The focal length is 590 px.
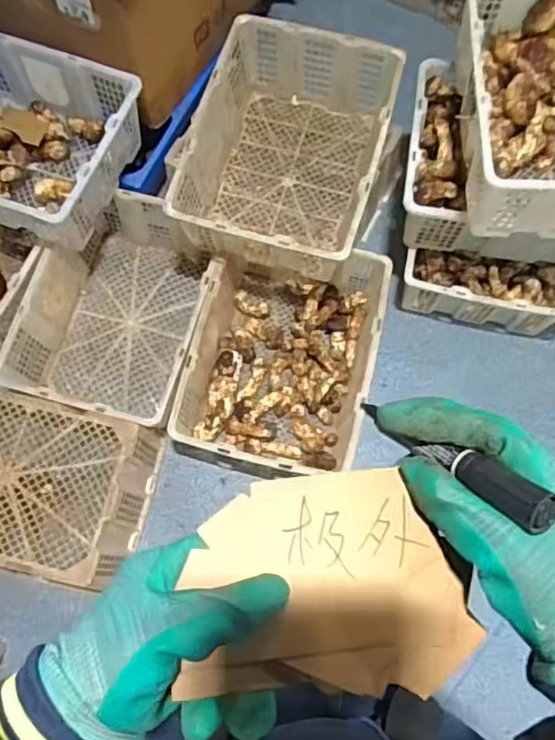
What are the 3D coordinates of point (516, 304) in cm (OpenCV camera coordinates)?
(47.1, -12.9, 117.9)

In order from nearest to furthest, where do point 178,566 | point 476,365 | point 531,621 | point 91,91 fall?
1. point 531,621
2. point 178,566
3. point 91,91
4. point 476,365

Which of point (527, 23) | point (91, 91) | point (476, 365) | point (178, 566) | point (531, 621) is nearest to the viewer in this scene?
point (531, 621)

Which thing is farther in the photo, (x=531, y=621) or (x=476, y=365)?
(x=476, y=365)

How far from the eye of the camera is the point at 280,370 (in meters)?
1.250

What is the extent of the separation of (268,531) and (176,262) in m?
1.109

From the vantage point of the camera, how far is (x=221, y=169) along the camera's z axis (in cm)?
121.7

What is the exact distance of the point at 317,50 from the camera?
3.821ft

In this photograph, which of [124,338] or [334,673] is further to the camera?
[124,338]

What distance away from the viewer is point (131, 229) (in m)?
1.329

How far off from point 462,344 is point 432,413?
1070 millimetres

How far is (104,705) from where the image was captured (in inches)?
10.11

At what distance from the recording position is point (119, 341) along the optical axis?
128.5cm

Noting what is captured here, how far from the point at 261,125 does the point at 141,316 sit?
1.579 feet

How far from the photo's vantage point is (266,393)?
123.6 cm

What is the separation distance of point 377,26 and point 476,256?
75.3cm

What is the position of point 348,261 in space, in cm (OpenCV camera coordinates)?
(15.2, -23.1, 126.9)

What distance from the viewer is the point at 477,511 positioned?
276 mm

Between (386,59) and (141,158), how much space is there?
0.554 m

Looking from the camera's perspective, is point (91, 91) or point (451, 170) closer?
point (451, 170)

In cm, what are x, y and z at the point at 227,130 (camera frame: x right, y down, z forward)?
(-10.2, -48.6, 121.1)

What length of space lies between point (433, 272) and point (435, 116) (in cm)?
29.2

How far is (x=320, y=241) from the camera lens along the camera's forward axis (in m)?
1.183
